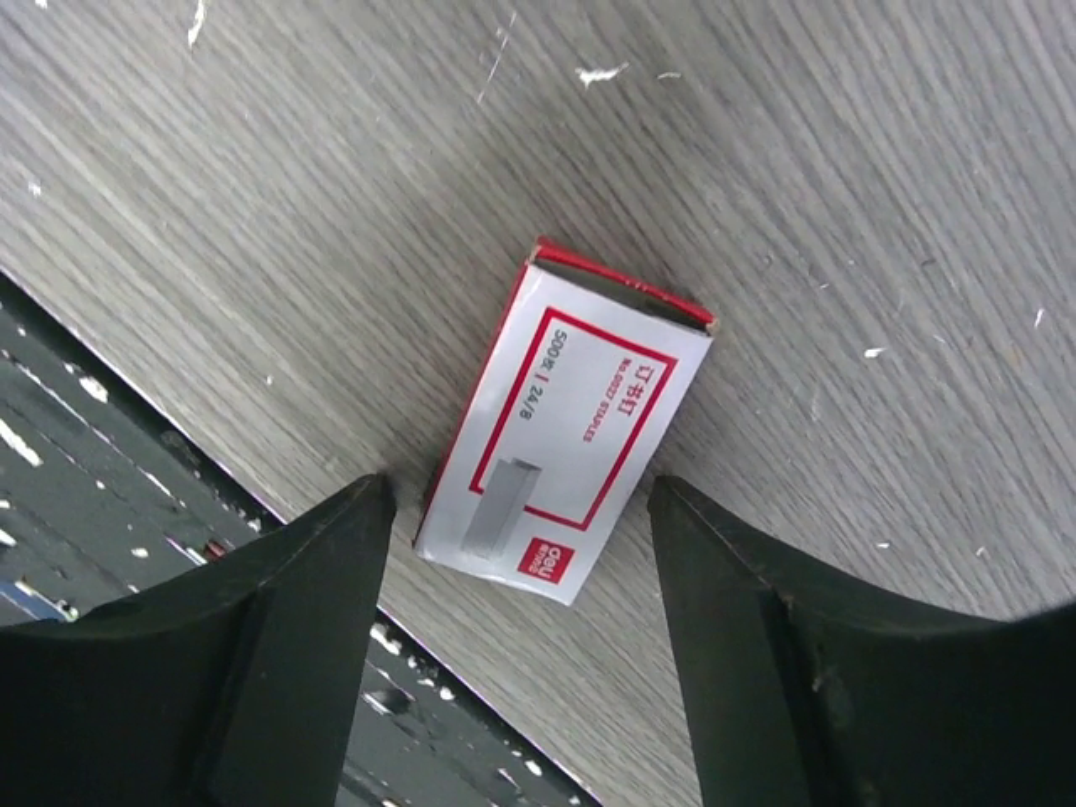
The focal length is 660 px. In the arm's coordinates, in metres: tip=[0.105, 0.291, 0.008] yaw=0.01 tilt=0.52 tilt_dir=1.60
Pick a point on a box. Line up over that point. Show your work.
Box: at (596, 357)
Where the gripper would land: (519, 490)
Gap right in the picture ~ 0.015 m
Gap up in the picture ~ 0.034 m
Picture right, in the arm's axes = (cos(yaw), sin(yaw)) = (cos(0.01), sin(0.01)) = (1.000, 0.010)
Picture up, in the arm's axes = (-sin(yaw), cos(yaw)) = (-0.010, 1.000)
Move = gap right * picture right + gap up * picture up = 0.015 * (1.000, 0.010) + 0.034 * (-0.010, 1.000) = (0.015, 0.034) m
Goal = tip + move = (0.105, 0.291) + (0.015, 0.034) = (0.120, 0.325) m
Length of the move = sqrt(0.015**2 + 0.034**2) = 0.037 m
Lined up before the move (within 0.02 m)? 0.037 >= 0.02, so no
